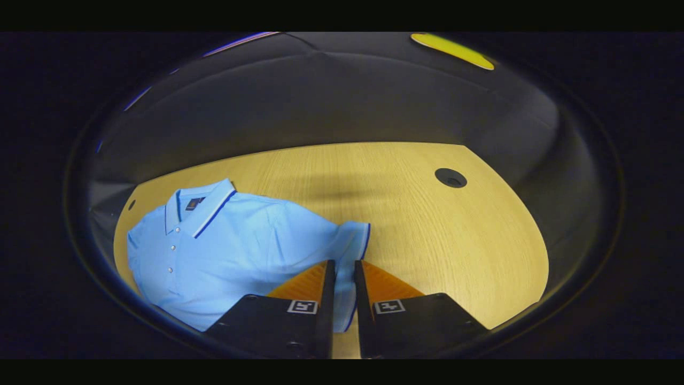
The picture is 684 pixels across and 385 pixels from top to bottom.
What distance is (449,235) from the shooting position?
6.21 inches

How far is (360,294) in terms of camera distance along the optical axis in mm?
89

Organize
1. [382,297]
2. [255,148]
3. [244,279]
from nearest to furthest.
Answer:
[382,297]
[244,279]
[255,148]

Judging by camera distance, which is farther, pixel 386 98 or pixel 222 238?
pixel 386 98

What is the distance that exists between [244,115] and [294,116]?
10.9 cm

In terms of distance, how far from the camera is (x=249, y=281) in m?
0.130

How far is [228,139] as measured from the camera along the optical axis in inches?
10.27

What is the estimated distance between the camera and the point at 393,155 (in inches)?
10.79

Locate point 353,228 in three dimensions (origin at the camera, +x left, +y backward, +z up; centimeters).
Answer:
(-1.1, -16.5, -2.7)

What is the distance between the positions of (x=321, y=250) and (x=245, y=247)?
0.311 ft

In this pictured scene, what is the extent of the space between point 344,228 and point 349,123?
229 millimetres

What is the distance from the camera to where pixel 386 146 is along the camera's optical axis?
11.77 inches

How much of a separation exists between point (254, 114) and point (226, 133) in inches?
3.65

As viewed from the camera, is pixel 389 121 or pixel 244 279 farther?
pixel 389 121

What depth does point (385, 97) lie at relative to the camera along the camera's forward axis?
0.715 feet

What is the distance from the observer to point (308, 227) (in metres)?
0.173

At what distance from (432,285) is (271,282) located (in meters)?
0.160

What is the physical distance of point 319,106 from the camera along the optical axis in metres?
0.231

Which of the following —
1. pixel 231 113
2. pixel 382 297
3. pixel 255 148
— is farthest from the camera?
pixel 255 148

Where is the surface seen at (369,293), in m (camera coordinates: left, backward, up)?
(-0.017, -0.087, -0.064)

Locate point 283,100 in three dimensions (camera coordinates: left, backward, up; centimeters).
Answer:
(10.5, -21.1, 21.2)

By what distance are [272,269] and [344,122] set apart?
0.293 metres

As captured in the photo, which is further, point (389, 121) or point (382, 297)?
point (389, 121)
